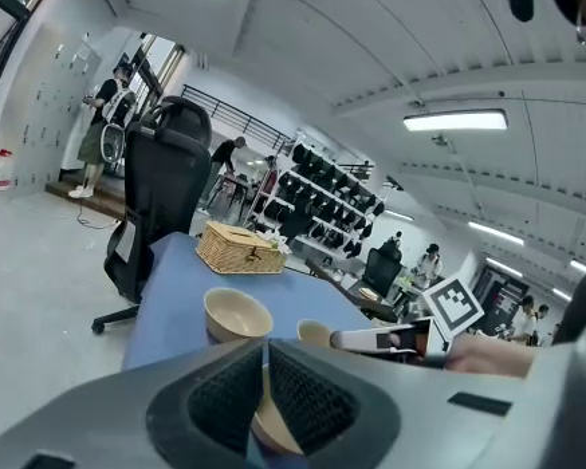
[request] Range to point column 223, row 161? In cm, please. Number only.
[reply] 368.2
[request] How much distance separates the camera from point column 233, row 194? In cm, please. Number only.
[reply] 473.3
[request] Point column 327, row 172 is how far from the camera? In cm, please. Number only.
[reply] 291.9
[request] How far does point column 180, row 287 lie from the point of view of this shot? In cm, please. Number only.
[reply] 35.6
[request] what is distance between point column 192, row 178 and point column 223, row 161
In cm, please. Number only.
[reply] 353.1
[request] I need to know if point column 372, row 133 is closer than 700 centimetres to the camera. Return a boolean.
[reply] true
